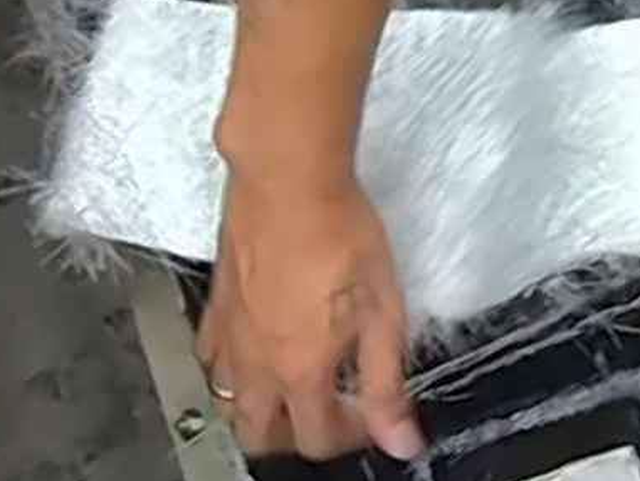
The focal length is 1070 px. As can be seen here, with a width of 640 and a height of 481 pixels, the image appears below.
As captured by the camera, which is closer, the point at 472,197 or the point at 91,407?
the point at 472,197

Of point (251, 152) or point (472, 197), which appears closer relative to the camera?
point (251, 152)

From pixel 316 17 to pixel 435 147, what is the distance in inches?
5.75

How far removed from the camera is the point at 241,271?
1.491 feet

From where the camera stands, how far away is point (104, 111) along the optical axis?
0.57 m

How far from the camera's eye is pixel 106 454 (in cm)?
90.3

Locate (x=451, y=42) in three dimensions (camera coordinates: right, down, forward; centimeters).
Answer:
(6.1, -9.3, 49.8)

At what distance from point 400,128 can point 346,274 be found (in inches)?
4.01

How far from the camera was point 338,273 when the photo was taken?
1.419ft

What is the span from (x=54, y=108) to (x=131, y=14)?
0.07 metres

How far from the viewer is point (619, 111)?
0.59 metres

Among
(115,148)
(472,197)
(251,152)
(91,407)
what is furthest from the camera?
(91,407)

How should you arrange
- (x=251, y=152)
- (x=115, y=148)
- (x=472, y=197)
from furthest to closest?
(x=115, y=148)
(x=472, y=197)
(x=251, y=152)

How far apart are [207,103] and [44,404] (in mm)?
435

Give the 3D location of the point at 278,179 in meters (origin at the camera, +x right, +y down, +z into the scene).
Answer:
(-0.016, -0.024, 0.413)

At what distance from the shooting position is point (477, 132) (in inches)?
18.94

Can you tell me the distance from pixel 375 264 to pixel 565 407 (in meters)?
0.20

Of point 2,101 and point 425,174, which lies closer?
point 425,174

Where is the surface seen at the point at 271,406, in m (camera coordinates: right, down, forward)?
(-0.021, 0.073, 0.477)

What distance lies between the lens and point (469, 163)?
481 mm

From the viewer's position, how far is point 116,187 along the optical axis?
56.3 centimetres

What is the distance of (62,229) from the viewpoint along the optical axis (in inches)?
21.93

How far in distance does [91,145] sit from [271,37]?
8.47 inches
